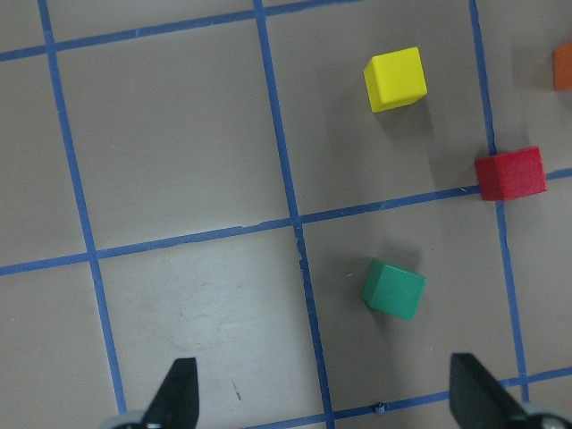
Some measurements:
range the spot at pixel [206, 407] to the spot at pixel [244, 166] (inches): 11.4
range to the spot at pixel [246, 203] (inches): 18.9
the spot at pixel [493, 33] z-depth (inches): 18.8
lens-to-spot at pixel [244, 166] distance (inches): 18.8
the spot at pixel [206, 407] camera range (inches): 19.3
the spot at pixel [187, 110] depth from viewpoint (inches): 18.6
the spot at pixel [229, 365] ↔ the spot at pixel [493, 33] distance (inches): 19.5
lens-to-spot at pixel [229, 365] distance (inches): 19.3
